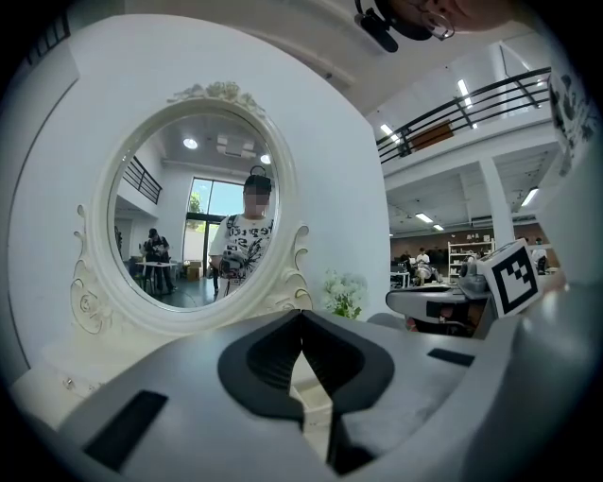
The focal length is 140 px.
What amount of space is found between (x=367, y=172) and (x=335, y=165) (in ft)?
0.858

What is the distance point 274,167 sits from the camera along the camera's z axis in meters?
0.378

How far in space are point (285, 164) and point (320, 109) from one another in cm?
48.0

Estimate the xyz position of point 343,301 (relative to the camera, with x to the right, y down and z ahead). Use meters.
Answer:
(0.105, 0.151, 0.335)

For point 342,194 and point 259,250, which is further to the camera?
point 342,194

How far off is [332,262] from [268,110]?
0.581 metres

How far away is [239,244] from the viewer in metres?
0.339

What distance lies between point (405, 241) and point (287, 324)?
19.969 ft

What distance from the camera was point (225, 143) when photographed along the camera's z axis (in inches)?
13.28

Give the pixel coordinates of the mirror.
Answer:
[179, 197]

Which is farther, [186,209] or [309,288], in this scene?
[309,288]

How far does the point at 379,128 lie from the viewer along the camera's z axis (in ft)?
10.111

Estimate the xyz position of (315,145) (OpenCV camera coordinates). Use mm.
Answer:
(52, -370, 489)

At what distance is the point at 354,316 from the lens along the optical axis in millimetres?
350

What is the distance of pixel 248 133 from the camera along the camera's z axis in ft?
1.172

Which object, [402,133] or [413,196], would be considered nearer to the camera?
[402,133]

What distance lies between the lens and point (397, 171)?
2.439 m

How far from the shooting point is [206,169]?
1.049ft
